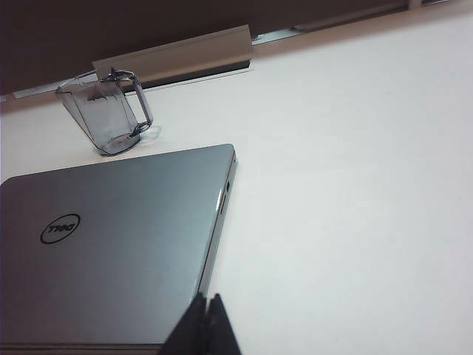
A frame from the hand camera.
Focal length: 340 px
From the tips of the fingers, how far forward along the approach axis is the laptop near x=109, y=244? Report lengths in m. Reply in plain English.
Counting only the direction the gripper points, the laptop near x=109, y=244 is ahead of the jaw tips by 0.155 meters.
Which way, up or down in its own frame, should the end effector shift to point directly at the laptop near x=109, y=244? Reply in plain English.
To aim directly at the laptop near x=109, y=244, the end effector must shift, in its own frame, down.
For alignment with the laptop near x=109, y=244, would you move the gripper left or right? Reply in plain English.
Relative to the gripper, the laptop near x=109, y=244 is on the left.
